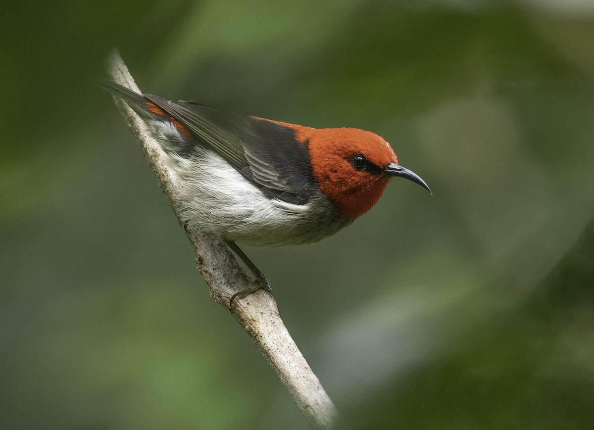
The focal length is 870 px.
Along its longest axis, how long is the bird at (265, 174)?
Options: 18 cm | 34 cm | 10 cm | 61 cm
Answer: 10 cm
How far away does the bird at (265, 174) sit from the point where this was shot?
Options: 12 cm | 25 cm
Answer: 25 cm
